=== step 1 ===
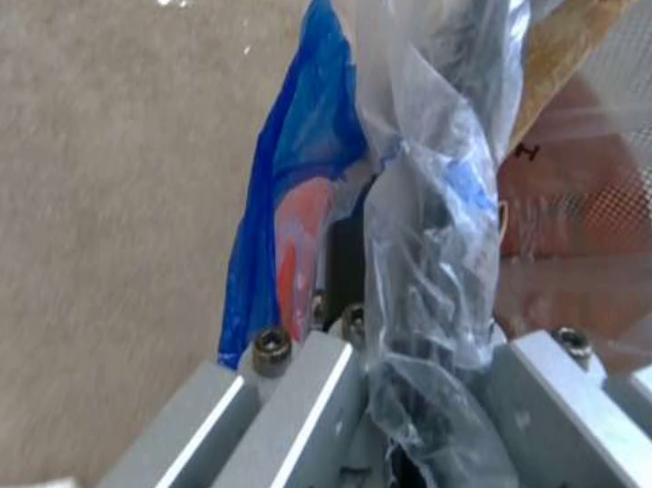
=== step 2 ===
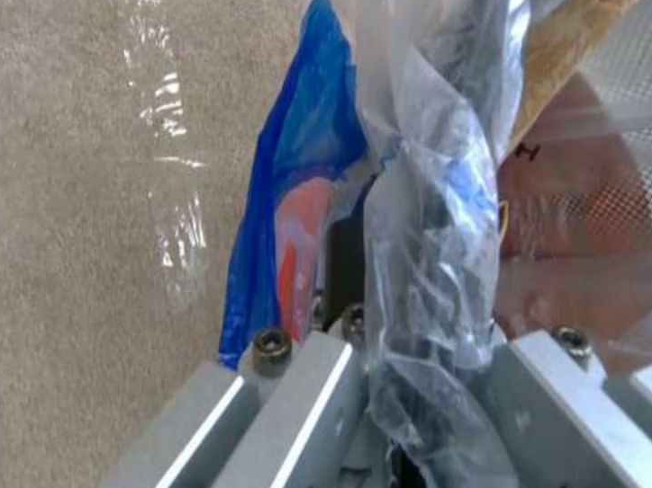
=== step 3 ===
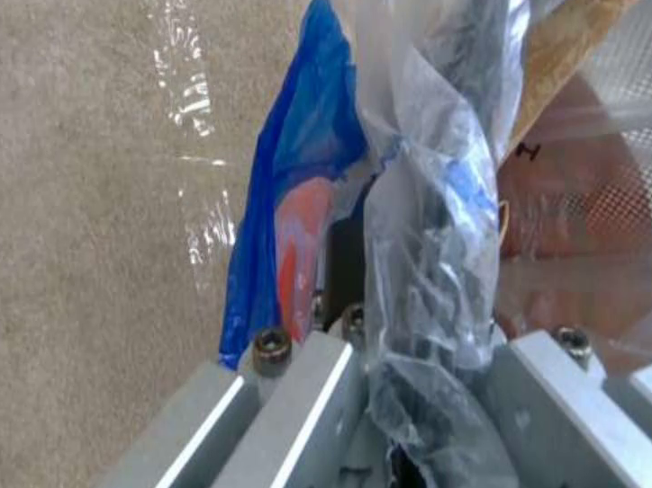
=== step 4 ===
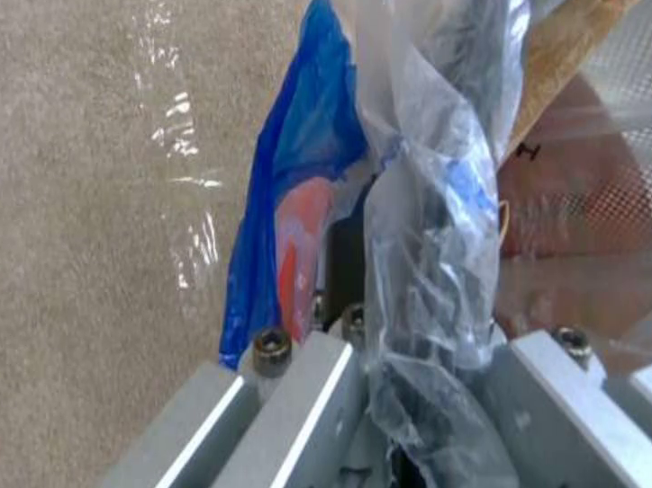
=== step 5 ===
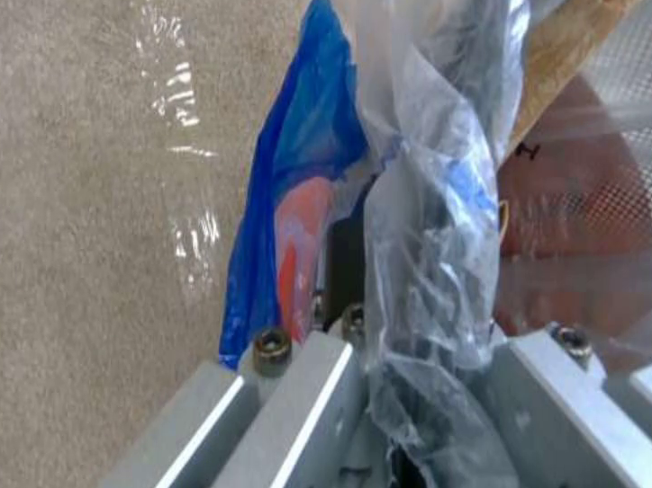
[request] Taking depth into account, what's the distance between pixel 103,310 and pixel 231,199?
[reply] About 12.8 cm.
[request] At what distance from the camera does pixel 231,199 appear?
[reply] About 41.9 cm.
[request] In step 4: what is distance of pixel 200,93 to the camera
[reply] About 42.8 cm.
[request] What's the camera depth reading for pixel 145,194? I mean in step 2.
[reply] About 39.9 cm.
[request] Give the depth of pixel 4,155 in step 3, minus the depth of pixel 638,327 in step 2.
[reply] 16.3 cm.
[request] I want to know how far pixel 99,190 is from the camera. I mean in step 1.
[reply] About 39.3 cm.
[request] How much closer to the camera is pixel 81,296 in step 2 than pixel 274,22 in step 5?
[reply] 9.5 cm.
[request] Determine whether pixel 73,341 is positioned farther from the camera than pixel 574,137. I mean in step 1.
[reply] Yes.
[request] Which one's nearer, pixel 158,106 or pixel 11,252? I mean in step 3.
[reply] Pixel 11,252.
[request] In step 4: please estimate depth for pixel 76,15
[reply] About 39.5 cm.
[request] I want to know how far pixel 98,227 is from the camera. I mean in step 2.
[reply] About 38.0 cm.
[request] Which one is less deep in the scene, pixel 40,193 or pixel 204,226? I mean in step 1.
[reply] Pixel 40,193.
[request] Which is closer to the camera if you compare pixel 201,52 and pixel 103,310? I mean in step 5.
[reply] Pixel 103,310.
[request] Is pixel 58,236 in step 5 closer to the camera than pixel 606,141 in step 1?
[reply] No.
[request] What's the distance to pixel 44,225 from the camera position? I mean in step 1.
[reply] About 37.1 cm.
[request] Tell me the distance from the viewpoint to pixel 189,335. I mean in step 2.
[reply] About 40.1 cm.
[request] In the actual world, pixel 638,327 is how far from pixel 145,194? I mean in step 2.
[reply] About 37.1 cm.
